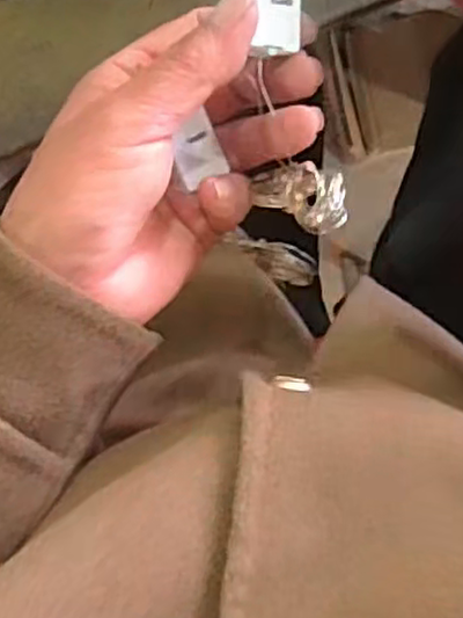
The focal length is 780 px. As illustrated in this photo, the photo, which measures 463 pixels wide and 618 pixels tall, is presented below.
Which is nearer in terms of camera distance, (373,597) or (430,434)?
(373,597)

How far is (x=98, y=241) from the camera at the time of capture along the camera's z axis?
0.243 m

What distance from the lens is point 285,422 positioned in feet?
0.785

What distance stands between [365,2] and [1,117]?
160mm

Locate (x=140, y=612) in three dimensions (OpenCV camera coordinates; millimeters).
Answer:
(-23, 77, 203)

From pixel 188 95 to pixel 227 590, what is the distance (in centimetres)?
14.5

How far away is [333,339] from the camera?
368mm

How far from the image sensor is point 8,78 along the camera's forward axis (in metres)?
0.326

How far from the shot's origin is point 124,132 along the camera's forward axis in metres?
0.237

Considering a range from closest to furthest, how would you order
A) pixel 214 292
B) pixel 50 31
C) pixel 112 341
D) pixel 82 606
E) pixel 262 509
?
pixel 82 606
pixel 262 509
pixel 112 341
pixel 50 31
pixel 214 292

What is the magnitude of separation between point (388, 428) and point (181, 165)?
110mm

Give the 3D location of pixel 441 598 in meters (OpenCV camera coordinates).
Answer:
(0.051, 0.071, 0.202)

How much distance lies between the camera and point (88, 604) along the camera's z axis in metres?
0.197

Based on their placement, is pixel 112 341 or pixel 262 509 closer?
pixel 262 509

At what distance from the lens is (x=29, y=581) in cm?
19.7

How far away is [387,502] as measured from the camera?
23.2 cm

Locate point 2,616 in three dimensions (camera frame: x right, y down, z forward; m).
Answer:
(-0.055, 0.073, 0.189)

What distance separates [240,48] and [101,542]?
152mm

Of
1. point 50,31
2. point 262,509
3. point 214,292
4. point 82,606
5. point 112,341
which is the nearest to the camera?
point 82,606

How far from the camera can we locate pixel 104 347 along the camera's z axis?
260 millimetres

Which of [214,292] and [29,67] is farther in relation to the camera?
[214,292]

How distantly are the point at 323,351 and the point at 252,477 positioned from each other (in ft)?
0.476

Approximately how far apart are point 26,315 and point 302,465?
3.78 inches
